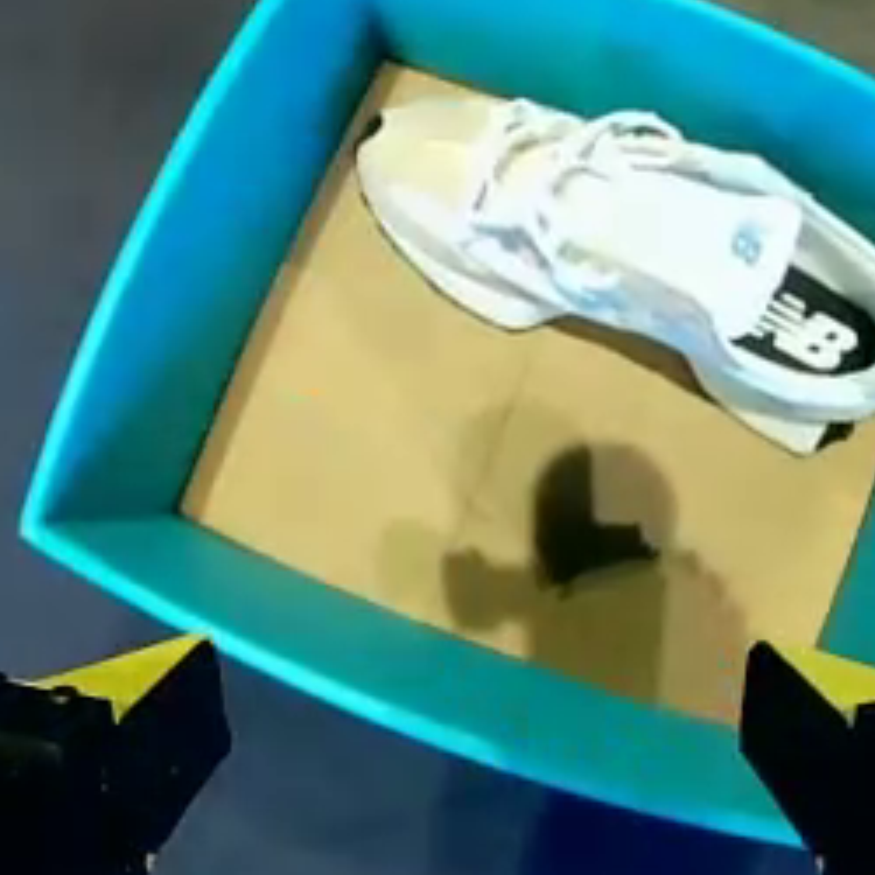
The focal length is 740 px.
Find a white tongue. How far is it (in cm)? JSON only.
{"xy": [722, 246], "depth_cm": 27.9}
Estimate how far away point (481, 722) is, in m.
0.249
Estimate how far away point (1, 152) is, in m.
0.407
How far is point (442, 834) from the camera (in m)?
0.353
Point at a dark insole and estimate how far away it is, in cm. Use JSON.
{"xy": [813, 334], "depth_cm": 33.7}
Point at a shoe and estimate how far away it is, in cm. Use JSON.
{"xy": [533, 211], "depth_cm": 29.2}
